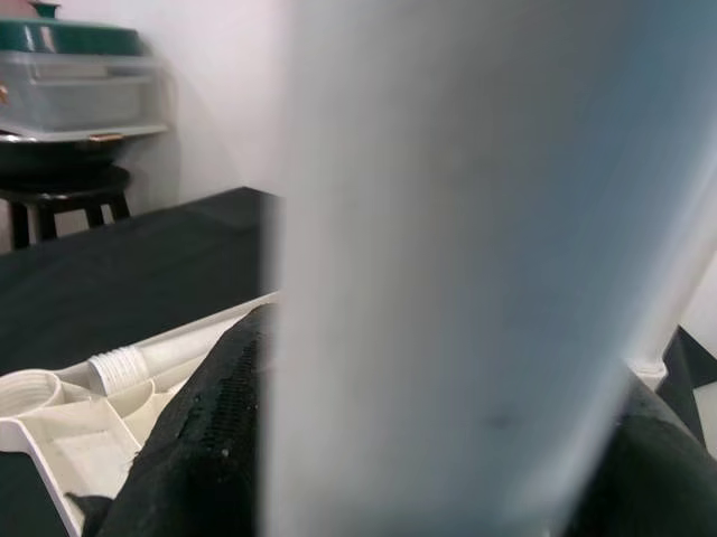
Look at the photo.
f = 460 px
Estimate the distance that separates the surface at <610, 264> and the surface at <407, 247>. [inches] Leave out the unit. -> 1.0
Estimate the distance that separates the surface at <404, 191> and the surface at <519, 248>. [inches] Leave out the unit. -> 0.6
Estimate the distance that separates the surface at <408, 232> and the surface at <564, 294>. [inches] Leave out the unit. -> 0.8
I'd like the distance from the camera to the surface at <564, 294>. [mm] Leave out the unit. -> 57
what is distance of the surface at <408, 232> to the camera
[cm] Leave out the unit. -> 6.1
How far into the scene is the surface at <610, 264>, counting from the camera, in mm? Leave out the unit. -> 57
